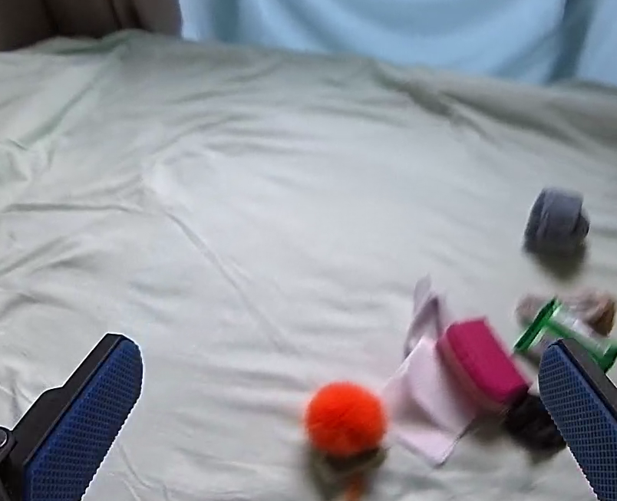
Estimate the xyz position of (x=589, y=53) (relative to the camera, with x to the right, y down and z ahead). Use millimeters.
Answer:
(692, -479, 941)

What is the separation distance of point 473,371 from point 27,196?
70.9 centimetres

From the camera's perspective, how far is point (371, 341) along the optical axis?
0.51 m

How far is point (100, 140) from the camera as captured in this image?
2.544 feet

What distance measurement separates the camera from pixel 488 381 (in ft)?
1.38

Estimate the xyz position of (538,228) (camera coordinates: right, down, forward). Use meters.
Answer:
(0.295, -0.025, 0.557)

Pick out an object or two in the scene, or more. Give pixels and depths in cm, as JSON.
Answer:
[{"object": "black scrunchie", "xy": [530, 426], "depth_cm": 41.2}, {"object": "grey-blue rolled sock", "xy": [555, 219], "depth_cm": 53.8}, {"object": "pink pouch", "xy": [482, 367], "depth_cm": 43.0}, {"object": "white cloth", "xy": [423, 413], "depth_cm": 45.0}, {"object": "pale green bed", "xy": [112, 213], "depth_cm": 65.5}, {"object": "orange pompom", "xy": [347, 416], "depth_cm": 39.6}]

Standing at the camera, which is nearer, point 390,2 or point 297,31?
point 390,2

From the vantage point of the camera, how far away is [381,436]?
40.1 cm

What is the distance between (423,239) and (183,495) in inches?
16.56

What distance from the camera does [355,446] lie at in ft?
1.29

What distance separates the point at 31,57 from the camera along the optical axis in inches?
33.75

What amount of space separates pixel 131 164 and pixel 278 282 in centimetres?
34.5

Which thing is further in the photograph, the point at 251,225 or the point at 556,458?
the point at 251,225

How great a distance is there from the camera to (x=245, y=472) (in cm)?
41.8

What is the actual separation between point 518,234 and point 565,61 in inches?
26.98

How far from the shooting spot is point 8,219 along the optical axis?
652 millimetres

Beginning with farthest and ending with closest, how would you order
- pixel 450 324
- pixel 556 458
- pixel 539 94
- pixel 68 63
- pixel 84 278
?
pixel 68 63
pixel 539 94
pixel 84 278
pixel 450 324
pixel 556 458
